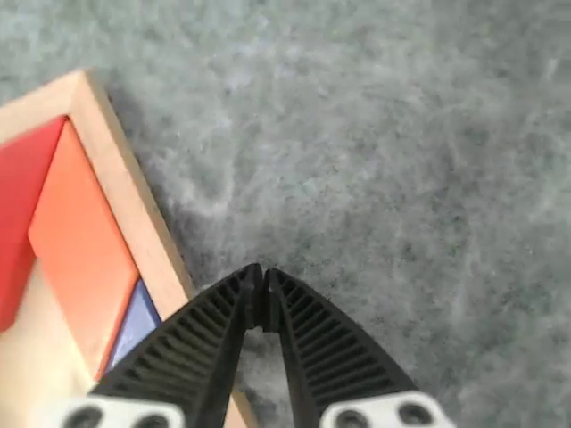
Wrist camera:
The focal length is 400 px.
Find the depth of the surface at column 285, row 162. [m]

about 0.122 metres

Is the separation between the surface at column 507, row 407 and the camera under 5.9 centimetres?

no

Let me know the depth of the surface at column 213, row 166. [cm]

about 12.3 centimetres

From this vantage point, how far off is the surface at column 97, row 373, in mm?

about 118 millimetres

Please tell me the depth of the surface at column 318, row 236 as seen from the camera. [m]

about 0.123 metres

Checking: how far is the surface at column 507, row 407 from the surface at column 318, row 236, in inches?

about 2.9 inches

